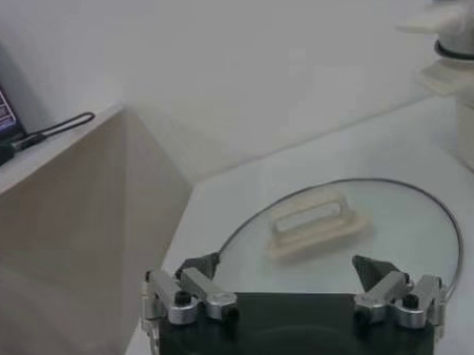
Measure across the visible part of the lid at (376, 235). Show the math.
Physical span ≈ 27.5 cm
Edge pixels: (232, 235), (460, 235)
Apparent span = 460 - 232 = 228 px
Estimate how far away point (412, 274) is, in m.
0.318
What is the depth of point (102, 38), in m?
0.592
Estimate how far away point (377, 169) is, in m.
0.492
